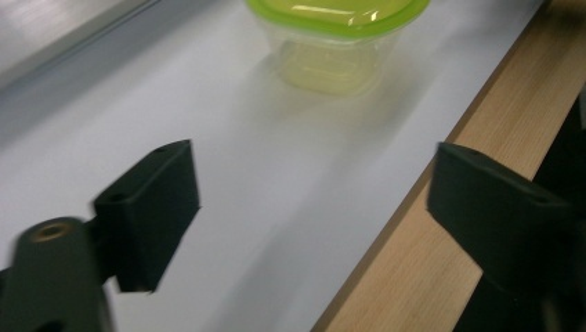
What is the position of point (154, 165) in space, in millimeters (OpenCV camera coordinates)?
(-39, 0, 84)

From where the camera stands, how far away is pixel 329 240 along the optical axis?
0.157 metres

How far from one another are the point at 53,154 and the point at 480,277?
0.258 meters

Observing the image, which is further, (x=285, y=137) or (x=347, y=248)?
(x=285, y=137)

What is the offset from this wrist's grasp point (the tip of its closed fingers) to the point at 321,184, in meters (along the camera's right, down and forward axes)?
(0.006, 0.009, 0.060)

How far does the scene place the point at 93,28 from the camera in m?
0.224

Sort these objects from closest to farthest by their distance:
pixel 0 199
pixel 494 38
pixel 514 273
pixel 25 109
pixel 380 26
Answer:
pixel 514 273, pixel 380 26, pixel 0 199, pixel 25 109, pixel 494 38

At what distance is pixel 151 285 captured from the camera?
7.6cm

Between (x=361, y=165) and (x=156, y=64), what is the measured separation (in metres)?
0.164

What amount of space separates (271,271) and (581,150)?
0.208m

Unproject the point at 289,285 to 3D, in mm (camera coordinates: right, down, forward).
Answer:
(-2, 58, 147)

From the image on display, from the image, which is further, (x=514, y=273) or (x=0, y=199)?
(x=0, y=199)

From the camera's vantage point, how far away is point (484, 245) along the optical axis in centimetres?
8.1

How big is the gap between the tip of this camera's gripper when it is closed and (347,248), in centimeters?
6.2

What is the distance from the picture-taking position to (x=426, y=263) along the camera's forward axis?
160 mm

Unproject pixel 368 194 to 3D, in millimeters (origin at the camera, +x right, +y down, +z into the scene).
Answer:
(42, 16, 168)

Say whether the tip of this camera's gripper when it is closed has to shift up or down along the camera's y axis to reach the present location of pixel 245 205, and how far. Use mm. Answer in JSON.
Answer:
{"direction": "down", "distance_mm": 20}

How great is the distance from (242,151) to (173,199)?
99 mm

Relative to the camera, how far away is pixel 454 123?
7.45 inches

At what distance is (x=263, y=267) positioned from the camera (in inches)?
5.93

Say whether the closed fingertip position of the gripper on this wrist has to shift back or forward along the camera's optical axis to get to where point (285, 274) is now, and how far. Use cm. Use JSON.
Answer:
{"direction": "forward", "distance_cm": 3.7}

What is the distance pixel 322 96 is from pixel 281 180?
0.068m

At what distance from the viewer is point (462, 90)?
20.2 centimetres

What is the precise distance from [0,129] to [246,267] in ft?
0.621

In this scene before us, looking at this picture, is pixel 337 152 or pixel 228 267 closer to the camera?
pixel 228 267

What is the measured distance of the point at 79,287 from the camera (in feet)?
0.173

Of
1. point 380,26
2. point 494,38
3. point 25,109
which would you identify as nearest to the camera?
point 380,26
